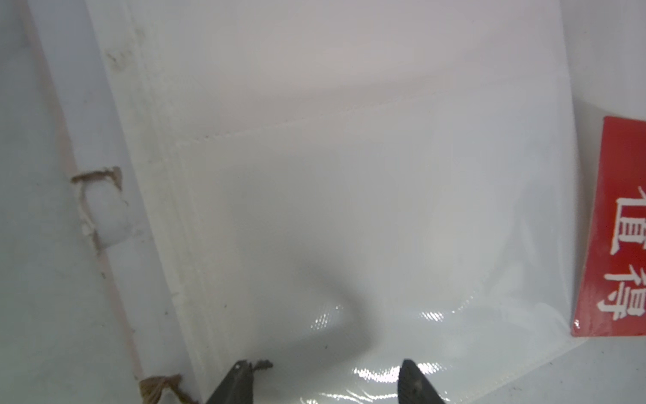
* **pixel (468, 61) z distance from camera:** 0.115 metres
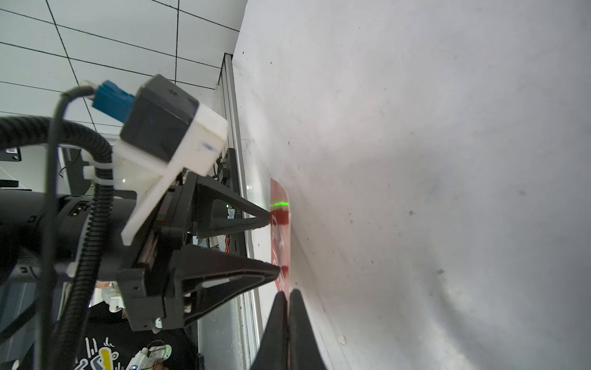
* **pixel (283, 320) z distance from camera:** 0.075 metres
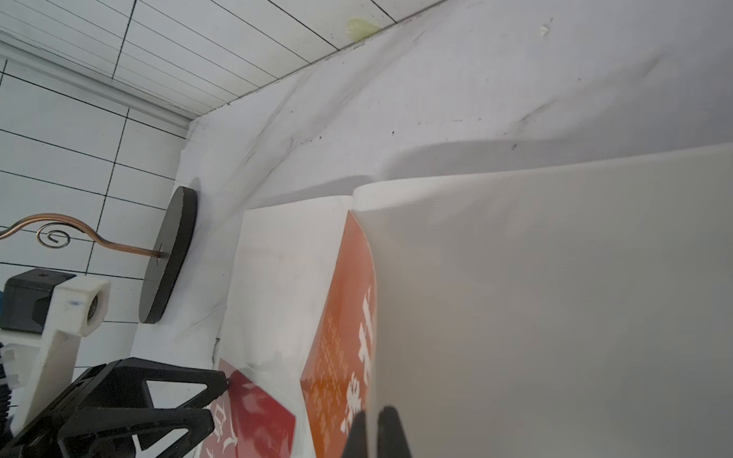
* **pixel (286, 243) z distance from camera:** 0.280 metres
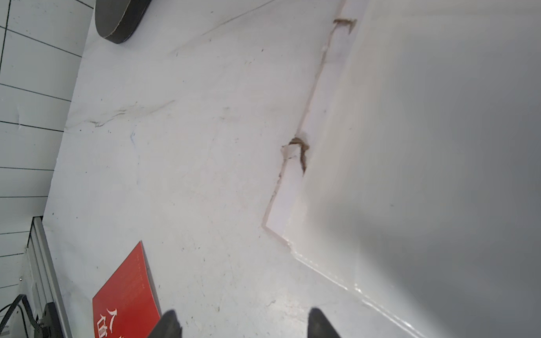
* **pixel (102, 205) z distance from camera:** 0.318 metres
